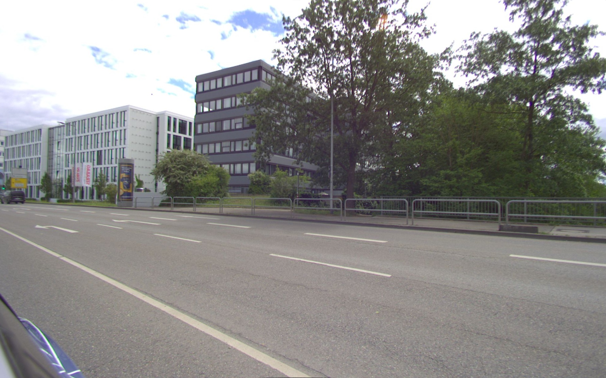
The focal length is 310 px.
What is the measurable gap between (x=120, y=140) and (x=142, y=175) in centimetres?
769

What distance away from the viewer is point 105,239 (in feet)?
33.5

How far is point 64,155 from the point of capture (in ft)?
239

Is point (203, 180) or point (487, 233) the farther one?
point (203, 180)

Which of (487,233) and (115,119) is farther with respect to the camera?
(115,119)

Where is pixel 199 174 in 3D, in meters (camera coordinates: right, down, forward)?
(-9.60, -1.30, 30.78)

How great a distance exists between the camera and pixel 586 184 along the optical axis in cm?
1852

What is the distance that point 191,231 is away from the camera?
12.1 meters

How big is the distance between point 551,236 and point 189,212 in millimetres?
19853

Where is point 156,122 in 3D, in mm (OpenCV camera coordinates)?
(-29638, -13427, 65793)

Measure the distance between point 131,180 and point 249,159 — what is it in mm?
16912

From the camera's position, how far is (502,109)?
788 inches

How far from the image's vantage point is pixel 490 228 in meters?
11.0

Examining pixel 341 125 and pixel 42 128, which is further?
pixel 42 128

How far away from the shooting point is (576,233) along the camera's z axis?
31.2ft

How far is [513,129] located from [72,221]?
27.8 m

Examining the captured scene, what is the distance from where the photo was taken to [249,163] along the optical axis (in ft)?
151

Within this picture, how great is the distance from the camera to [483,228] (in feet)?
36.9

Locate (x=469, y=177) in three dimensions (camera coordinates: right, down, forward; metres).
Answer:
(9.10, -0.55, 16.70)

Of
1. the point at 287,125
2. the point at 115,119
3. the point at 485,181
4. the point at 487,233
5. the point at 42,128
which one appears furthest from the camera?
the point at 42,128

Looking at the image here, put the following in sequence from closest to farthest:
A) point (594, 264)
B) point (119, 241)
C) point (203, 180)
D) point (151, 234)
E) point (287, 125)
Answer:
point (594, 264) → point (119, 241) → point (151, 234) → point (287, 125) → point (203, 180)

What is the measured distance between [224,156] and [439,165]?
118 feet

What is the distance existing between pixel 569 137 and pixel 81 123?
8249 cm
